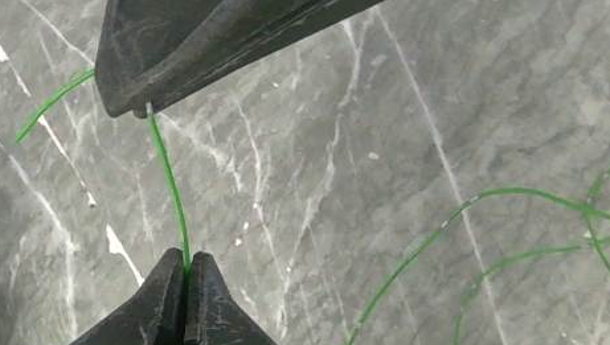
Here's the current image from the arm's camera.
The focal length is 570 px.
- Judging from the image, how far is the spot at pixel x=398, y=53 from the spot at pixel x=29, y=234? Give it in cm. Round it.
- Straight line: 28 centimetres.
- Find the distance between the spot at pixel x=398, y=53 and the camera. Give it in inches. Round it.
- About 13 inches.
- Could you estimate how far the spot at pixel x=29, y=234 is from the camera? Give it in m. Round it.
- The camera is 0.39 metres from the spot at pixel x=29, y=234.
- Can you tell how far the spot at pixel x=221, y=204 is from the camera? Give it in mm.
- 350 millimetres or so.
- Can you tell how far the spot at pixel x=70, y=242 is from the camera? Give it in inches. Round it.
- Looks like 15 inches.
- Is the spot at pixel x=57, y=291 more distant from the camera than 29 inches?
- no
